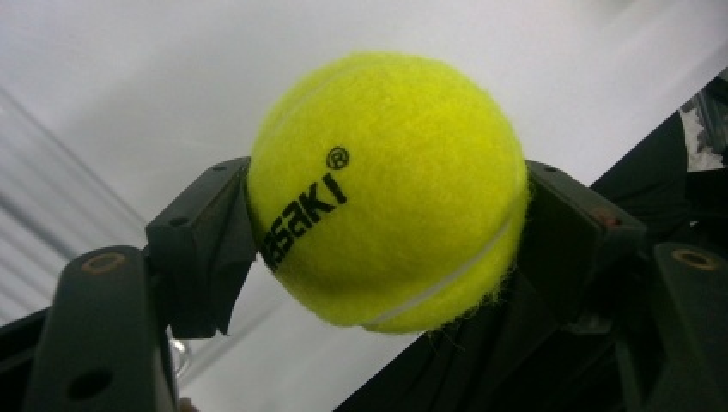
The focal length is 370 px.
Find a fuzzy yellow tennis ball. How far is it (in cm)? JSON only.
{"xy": [387, 184], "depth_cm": 7.7}
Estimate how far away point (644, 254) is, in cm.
7.4
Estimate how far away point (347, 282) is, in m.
0.085
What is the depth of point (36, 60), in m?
0.165
